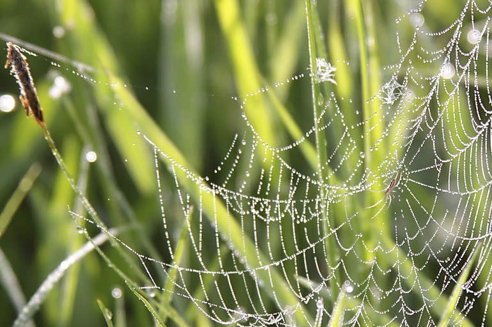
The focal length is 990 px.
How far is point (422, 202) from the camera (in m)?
0.359
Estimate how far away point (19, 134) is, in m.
0.377
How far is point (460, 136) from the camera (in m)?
0.364
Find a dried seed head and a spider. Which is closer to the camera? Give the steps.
Dried seed head: pixel (24, 82), depth ≈ 24.4 cm
Spider: pixel (386, 194), depth ≈ 29.6 cm
Compare the depths: 24.4 < 29.6
Answer: dried seed head
